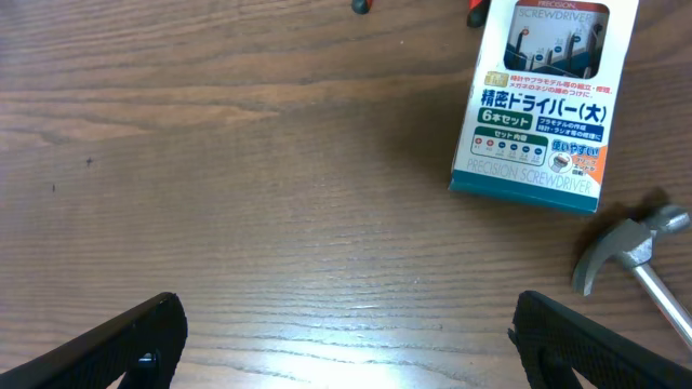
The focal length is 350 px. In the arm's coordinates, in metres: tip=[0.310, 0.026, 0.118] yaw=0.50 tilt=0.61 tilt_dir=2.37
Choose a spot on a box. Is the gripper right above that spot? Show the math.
Box: at (532, 149)
Going straight down, the gripper lands at: (384, 279)
Error right in the image ~ 0.084 m
Error up in the image ~ 0.073 m
Image right, in the arm's axes = (cos(yaw), sin(yaw)) = (cos(0.50), sin(0.50)) = (0.878, 0.479)
Image up, in the arm's axes = (-sin(yaw), cos(yaw)) = (-0.479, 0.878)
Move = error right * image right + error up * image up = 0.084 * (0.878, 0.479) + 0.073 * (-0.479, 0.878) = (0.039, 0.104) m
New position = tip + move = (0.310, 0.026) + (0.039, 0.104) = (0.349, 0.130) m
Distance to move = sqrt(0.039**2 + 0.104**2) = 0.111 m
Lined up (within 0.02 m)? 0.111 >= 0.02, so no
